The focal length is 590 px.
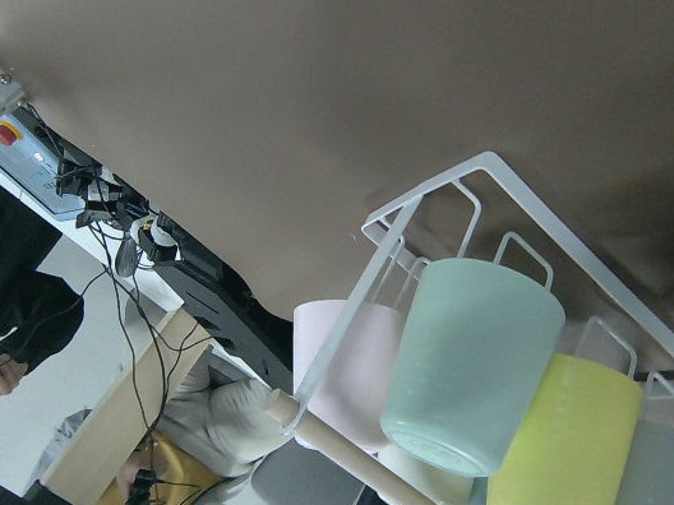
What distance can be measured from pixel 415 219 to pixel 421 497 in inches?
6.97

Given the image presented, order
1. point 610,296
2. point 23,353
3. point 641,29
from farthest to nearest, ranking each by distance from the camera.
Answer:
point 23,353 → point 610,296 → point 641,29

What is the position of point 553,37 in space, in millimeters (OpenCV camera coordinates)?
(87, -87, 237)

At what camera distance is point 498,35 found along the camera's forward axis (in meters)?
0.245

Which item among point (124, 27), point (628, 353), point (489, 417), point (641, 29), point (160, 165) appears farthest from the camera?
point (160, 165)

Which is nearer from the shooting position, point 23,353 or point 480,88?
point 480,88

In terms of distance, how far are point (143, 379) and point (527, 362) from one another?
1.037 metres

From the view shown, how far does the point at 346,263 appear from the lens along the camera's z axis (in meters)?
0.506

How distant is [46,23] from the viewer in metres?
0.361

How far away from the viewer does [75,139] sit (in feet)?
1.606

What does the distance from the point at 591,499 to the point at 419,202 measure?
0.188 meters

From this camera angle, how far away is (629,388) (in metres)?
0.279

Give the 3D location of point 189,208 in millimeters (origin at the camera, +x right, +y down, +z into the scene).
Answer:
(-130, -39, 529)

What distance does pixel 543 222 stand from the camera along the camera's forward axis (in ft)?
1.066

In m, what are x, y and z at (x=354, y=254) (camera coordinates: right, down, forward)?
(0.014, 0.002, 0.485)

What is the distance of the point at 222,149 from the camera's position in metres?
0.413

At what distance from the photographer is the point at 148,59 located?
352 mm

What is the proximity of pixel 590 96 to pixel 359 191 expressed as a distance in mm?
172

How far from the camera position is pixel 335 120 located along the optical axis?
0.337 m

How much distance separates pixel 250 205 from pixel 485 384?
0.275 metres

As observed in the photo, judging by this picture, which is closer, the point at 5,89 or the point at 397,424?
the point at 397,424

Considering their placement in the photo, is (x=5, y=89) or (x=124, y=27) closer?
(x=124, y=27)

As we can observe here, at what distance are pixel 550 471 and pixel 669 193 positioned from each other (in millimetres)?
147
